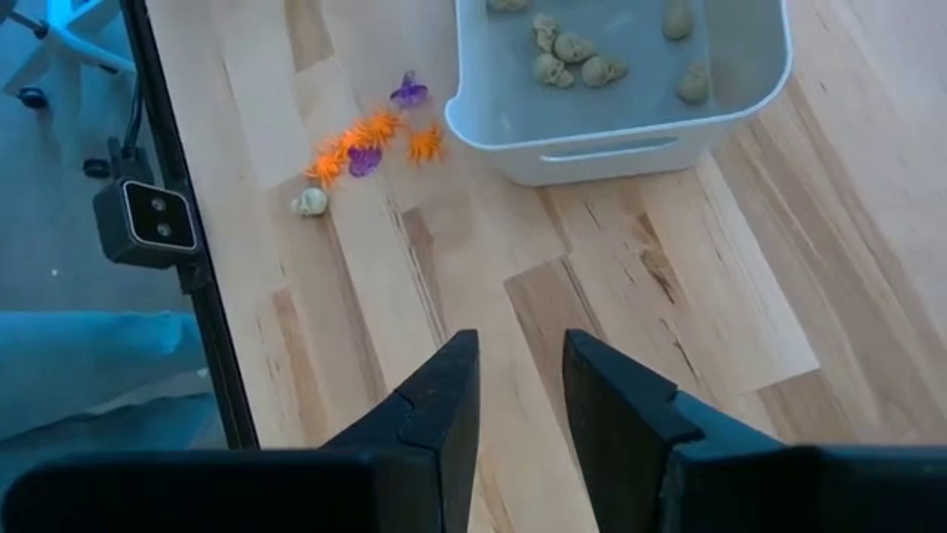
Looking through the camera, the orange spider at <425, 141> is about 30 centimeters away.
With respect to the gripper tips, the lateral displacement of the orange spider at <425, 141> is 5 centimeters left.
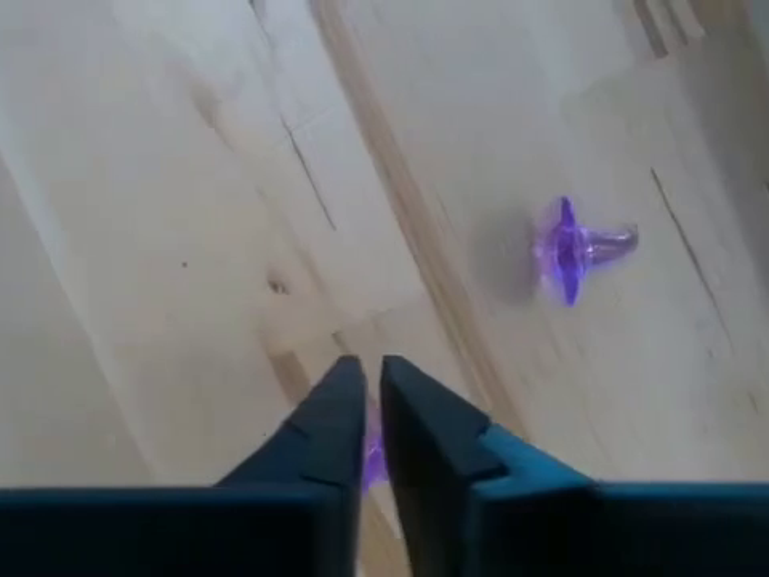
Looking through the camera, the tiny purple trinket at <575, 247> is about 12 centimeters away.
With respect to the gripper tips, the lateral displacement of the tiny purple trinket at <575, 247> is 5 centimeters right.
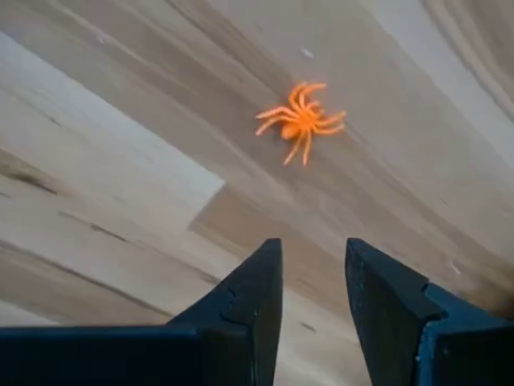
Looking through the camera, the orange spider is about 14 centimeters away.
